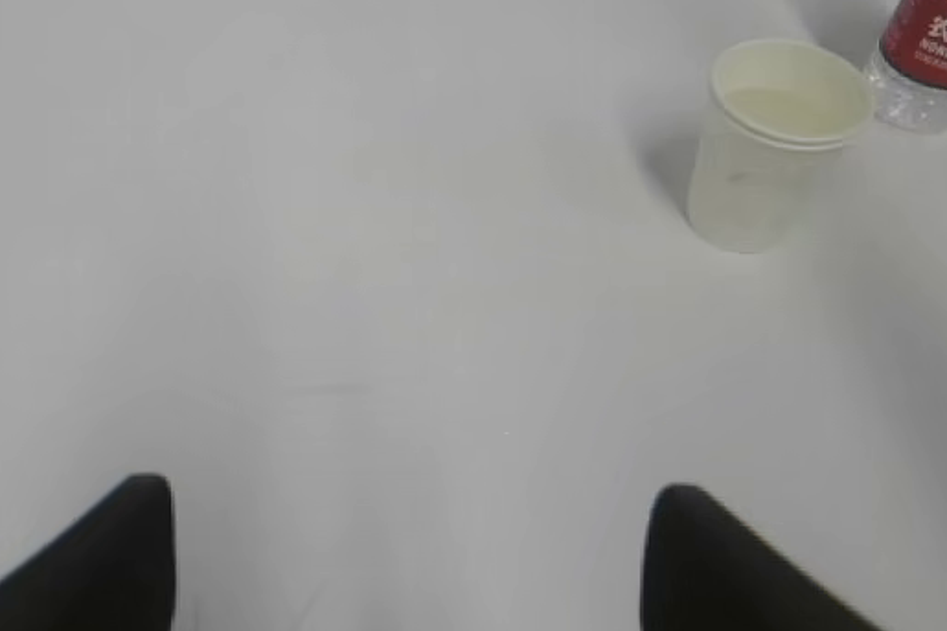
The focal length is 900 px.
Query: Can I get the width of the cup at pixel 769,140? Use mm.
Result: roughly 57 millimetres
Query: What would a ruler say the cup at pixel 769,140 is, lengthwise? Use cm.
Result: roughly 10.1 centimetres
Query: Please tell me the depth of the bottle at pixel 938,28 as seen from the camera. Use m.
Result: roughly 0.461 metres
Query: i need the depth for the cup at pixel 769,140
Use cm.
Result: roughly 39.6 centimetres
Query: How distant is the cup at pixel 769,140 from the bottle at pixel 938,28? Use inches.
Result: roughly 5.7 inches
